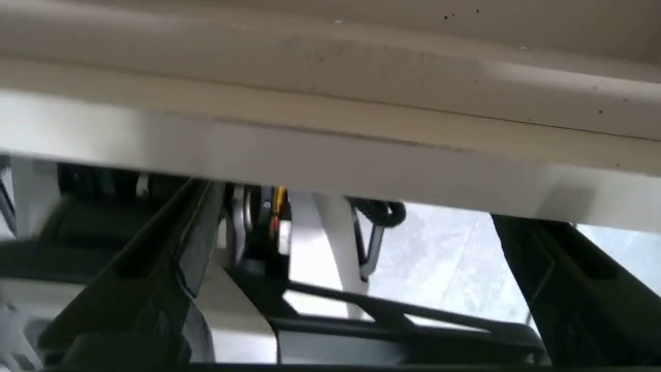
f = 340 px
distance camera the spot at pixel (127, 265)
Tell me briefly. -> Estimated at 7.9cm.
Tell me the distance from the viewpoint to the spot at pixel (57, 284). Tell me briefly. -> Maybe 25.4cm.
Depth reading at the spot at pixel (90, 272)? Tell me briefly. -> Close to 27.0cm.
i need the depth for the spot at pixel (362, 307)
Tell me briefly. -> I'd say 27.4cm.
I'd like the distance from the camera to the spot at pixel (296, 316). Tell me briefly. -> About 25.7cm.
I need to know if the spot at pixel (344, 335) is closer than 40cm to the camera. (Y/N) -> Y
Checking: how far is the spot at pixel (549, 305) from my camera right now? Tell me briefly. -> Close to 8.7cm.
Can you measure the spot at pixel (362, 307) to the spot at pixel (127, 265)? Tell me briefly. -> About 22.3cm apart.
